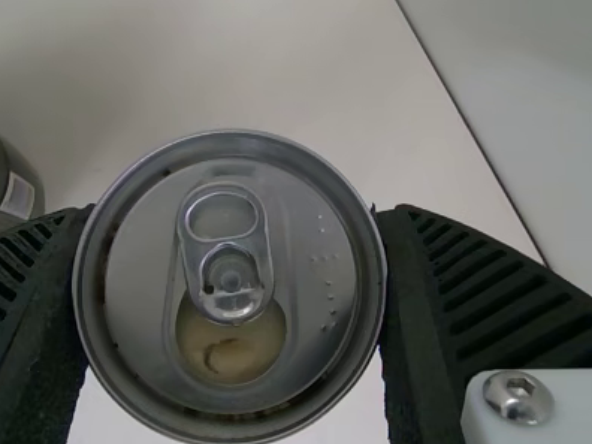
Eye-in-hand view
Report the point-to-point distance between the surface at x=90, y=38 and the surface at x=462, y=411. It comes to 258 millimeters.
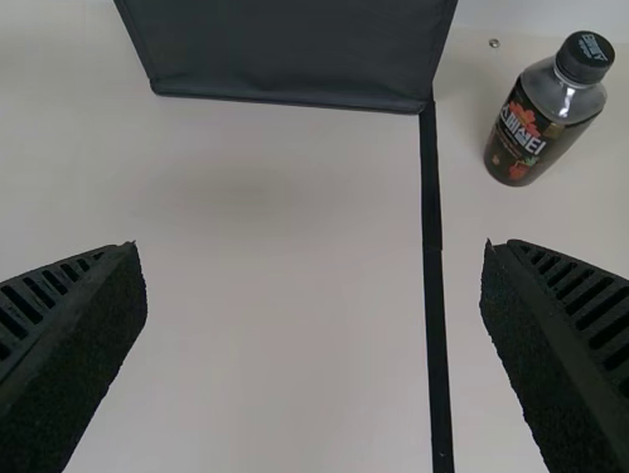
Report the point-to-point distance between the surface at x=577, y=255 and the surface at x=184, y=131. It comes to 412 millimeters.
